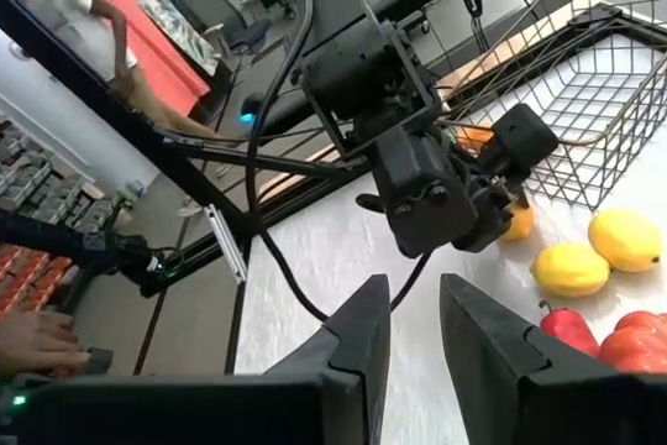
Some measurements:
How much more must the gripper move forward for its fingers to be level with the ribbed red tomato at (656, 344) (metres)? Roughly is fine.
Roughly 0.13 metres

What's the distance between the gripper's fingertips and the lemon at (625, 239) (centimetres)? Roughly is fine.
Roughly 32 centimetres

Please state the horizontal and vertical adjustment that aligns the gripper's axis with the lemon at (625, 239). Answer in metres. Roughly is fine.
Right: 0.21 metres, down: 0.08 metres

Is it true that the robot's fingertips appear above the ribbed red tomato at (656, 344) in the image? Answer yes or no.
Yes

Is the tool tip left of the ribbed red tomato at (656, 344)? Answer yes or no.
Yes

